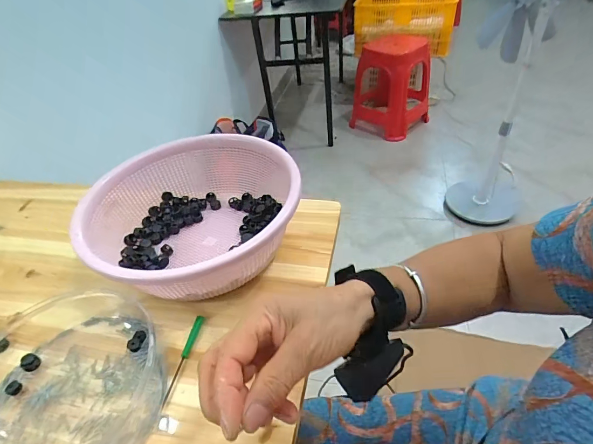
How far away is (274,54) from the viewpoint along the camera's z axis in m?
1.690

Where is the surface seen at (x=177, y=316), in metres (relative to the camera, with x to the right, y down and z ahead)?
(-0.146, 0.115, 0.423)

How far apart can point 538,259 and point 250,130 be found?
180.6cm

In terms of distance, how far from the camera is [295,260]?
0.473 m

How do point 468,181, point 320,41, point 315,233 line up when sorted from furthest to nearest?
point 320,41 > point 468,181 > point 315,233

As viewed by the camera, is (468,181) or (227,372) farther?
(468,181)

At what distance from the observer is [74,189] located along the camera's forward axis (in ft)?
2.096

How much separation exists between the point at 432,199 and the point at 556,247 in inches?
64.89

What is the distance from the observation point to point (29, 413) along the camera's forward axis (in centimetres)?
35.0

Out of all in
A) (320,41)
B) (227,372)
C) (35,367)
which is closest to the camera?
(227,372)

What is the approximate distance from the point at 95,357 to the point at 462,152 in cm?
194.0

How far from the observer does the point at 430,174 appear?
1.898 metres

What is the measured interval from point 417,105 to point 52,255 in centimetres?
257.6

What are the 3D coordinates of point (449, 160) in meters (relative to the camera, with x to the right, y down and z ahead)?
(0.832, -0.333, 1.879)

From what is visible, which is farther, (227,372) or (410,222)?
(410,222)

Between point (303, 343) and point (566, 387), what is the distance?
0.583 ft

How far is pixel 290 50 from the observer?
1.740m

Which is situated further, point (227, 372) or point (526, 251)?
point (526, 251)

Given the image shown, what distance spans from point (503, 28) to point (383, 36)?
0.552 metres

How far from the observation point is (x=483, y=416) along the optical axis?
44.8 cm

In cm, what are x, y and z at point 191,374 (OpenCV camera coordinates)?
(-11.3, 16.3, 37.0)

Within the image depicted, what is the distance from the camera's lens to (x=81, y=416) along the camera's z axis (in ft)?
1.127

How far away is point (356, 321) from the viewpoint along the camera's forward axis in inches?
9.83
